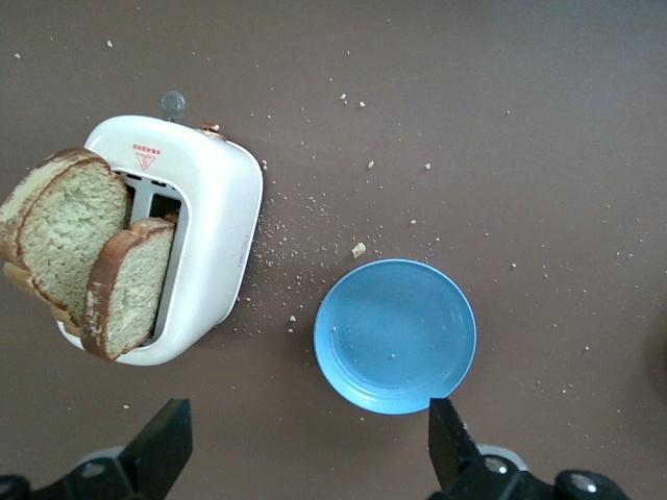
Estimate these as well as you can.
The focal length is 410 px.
From the camera's view, which way should the gripper move to get away from the toaster: left or right? Right.
To bring the toaster and the gripper together by moving only the toaster, which way should it go in the camera view: right or left? Right.
